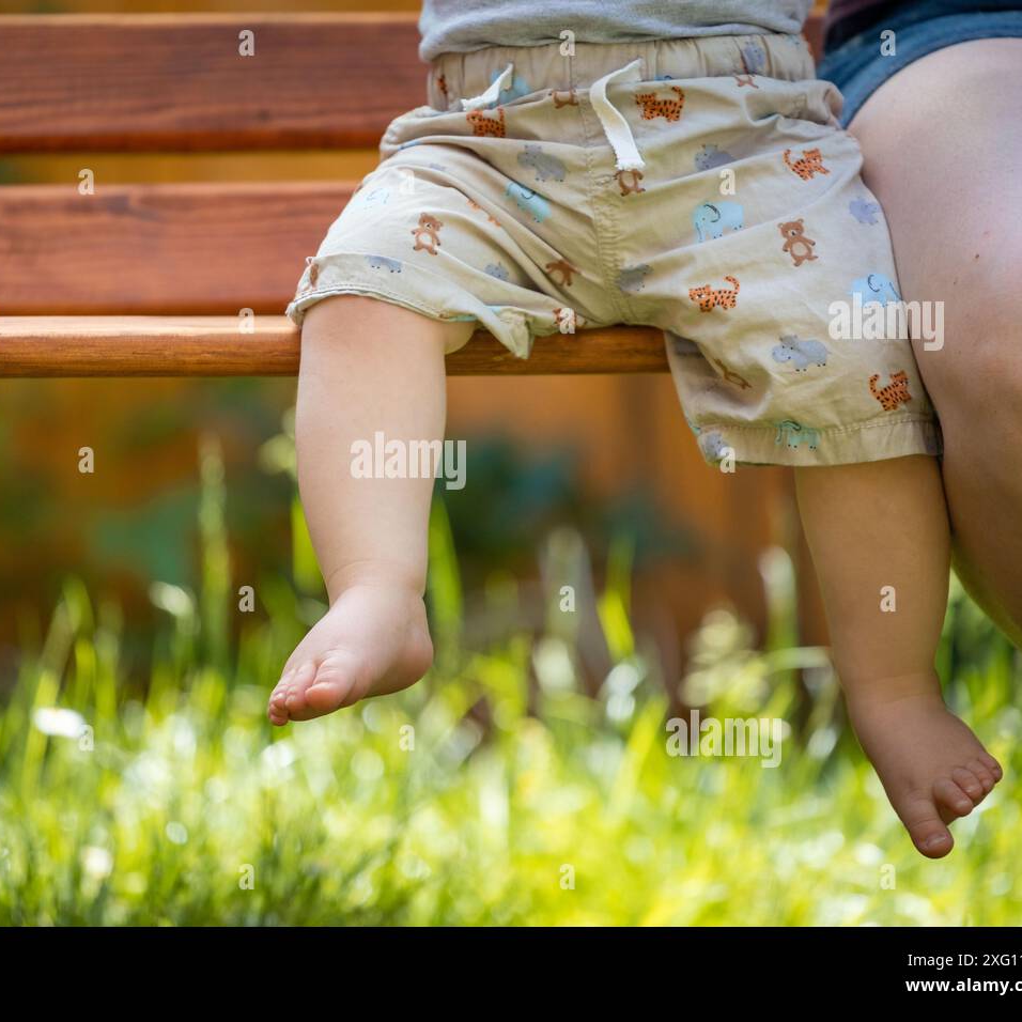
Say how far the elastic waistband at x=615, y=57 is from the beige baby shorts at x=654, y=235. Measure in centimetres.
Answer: Looks like 8.7 centimetres.
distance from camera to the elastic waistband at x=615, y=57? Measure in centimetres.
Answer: I'd say 99.7 centimetres.
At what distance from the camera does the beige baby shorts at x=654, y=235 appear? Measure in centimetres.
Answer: It's 98.0 centimetres away.
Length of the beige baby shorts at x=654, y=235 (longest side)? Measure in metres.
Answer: I'd put the beige baby shorts at x=654, y=235 at 0.248 metres.
